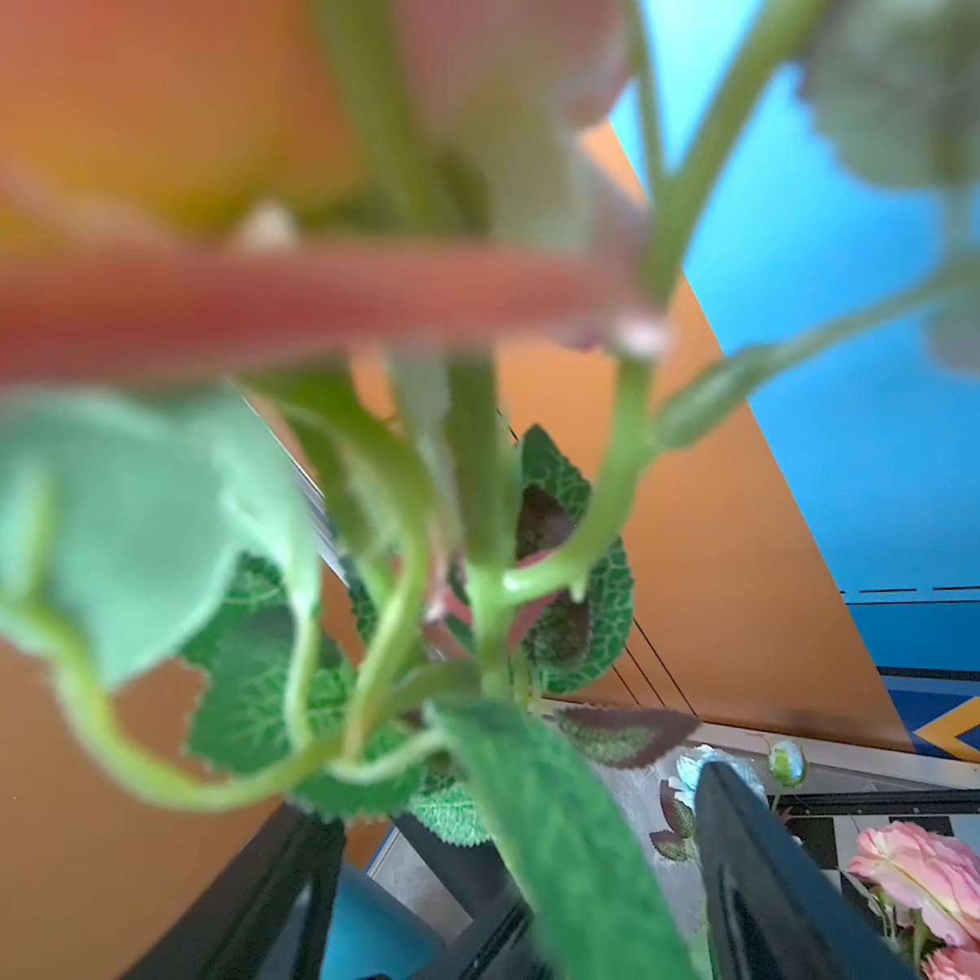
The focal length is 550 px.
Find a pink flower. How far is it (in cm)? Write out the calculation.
Location: (929, 872)
Edge pixels: (922, 916), (971, 851)
Size in pixels = sqrt((971 - 922)^2 + (916 - 851)^2) = 81 px
Physical size: about 4.2 cm
Depth = focal length * physical size / size in pixels = 550 * 4.2 / 81 = 28.5 cm
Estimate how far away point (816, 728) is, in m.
0.510
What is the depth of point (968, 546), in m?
0.338
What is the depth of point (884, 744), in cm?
47.5
